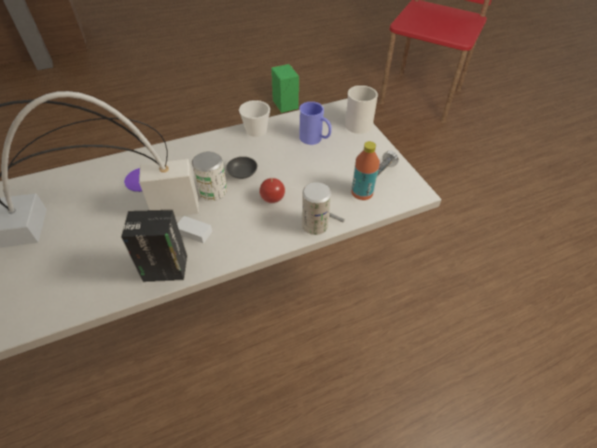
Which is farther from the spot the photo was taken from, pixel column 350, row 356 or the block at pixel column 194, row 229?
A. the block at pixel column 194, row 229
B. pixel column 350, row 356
B. pixel column 350, row 356

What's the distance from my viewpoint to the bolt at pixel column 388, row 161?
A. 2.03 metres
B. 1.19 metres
B. 1.19 metres

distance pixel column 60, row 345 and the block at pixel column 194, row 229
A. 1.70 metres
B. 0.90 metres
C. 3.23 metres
B. 0.90 metres

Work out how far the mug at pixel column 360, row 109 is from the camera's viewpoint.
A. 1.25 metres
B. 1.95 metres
A. 1.25 metres

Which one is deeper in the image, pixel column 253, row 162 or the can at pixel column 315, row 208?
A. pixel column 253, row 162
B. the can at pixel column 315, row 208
A. pixel column 253, row 162

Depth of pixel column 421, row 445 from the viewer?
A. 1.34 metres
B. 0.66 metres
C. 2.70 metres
A. 1.34 metres

